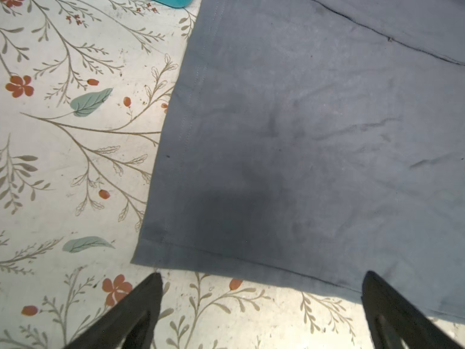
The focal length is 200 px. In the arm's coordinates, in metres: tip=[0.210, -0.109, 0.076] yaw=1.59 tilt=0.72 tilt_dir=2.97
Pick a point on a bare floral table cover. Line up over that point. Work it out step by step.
Bare floral table cover: pixel (51, 145)
Where the gripper would land: (244, 260)
Offset right in the picture: about -0.146 m
Offset up in the picture: about 0.080 m
Picture right, in the arm's axes = (cos(yaw), sin(yaw)) = (cos(1.59), sin(1.59)) = (-0.019, 1.000)
Picture up, in the arm's axes = (-sin(yaw), cos(yaw)) = (-1.000, -0.019)
Move = offset right * picture right + offset up * picture up = -0.146 * (-0.019, 1.000) + 0.080 * (-1.000, -0.019) = (-0.077, -0.148) m
New position = tip + move = (0.210, -0.109) + (-0.077, -0.148) = (0.133, -0.257) m
Distance to move = sqrt((-0.077)^2 + (-0.148)^2) = 0.167 m
Lined up to begin with (within 0.02 m)? 0.167 >= 0.02, so no
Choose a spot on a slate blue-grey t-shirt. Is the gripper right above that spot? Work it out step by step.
Slate blue-grey t-shirt: pixel (332, 145)
Where the gripper would land: (244, 260)
Offset right in the picture: about 0.079 m
Offset up in the picture: about 0.092 m
Picture right, in the arm's axes = (cos(yaw), sin(yaw)) = (cos(1.59), sin(1.59)) = (-0.019, 1.000)
Picture up, in the arm's axes = (-sin(yaw), cos(yaw)) = (-1.000, -0.019)
Move = offset right * picture right + offset up * picture up = 0.079 * (-0.019, 1.000) + 0.092 * (-1.000, -0.019) = (-0.094, 0.077) m
New position = tip + move = (0.210, -0.109) + (-0.094, 0.077) = (0.116, -0.032) m
Distance to move = sqrt((-0.094)^2 + 0.077^2) = 0.122 m
Lined up (within 0.02 m)? 0.122 >= 0.02, so no
